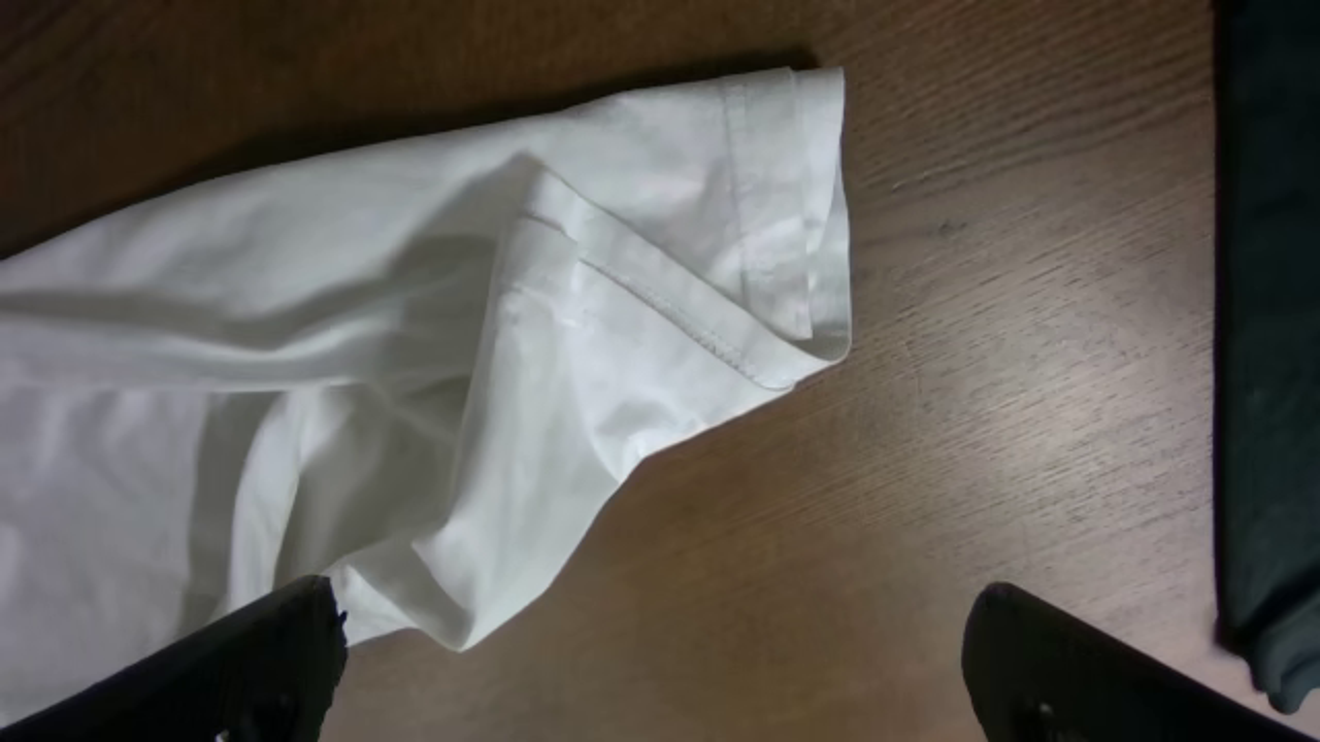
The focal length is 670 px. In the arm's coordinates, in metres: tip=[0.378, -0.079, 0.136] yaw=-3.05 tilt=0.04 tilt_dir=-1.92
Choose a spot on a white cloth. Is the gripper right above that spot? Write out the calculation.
White cloth: at (359, 357)
Spot straight below the gripper: (649, 311)
Gap right in the image ≈ -0.101 m
Gap up in the image ≈ -0.017 m
Image right, in the arm's axes = (cos(yaw), sin(yaw)) = (cos(-3.05), sin(-3.05)) = (-0.996, -0.091)
Image up, in the arm's axes = (-sin(yaw), cos(yaw)) = (0.091, -0.996)
Move = gap right · image right + gap up · image up = -0.101 · (-0.996, -0.091) + (-0.017) · (0.091, -0.996) = (0.099, 0.026) m
New position = tip + move = (0.378, -0.079) + (0.099, 0.026) = (0.477, -0.053) m
Distance to move = √(0.099² + 0.026²) = 0.102 m
Lined up (within 0.02 m)? 0.102 ≥ 0.02, so no
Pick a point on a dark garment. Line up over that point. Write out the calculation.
Dark garment: at (1267, 435)
Spot straight below the gripper: (649, 311)
Gap right in the image ≈ 0.230 m
Gap up in the image ≈ -0.050 m
Image right, in the arm's axes = (cos(yaw), sin(yaw)) = (cos(-3.05), sin(-3.05)) = (-0.996, -0.091)
Image up, in the arm's axes = (-sin(yaw), cos(yaw)) = (0.091, -0.996)
Move = gap right · image right + gap up · image up = 0.230 · (-0.996, -0.091) + (-0.050) · (0.091, -0.996) = (-0.234, 0.029) m
New position = tip + move = (0.378, -0.079) + (-0.234, 0.029) = (0.144, -0.050) m
Distance to move = √((-0.234)² + 0.029²) = 0.236 m
Lined up before moving (within 0.02 m)? 0.236 ≥ 0.02, so no
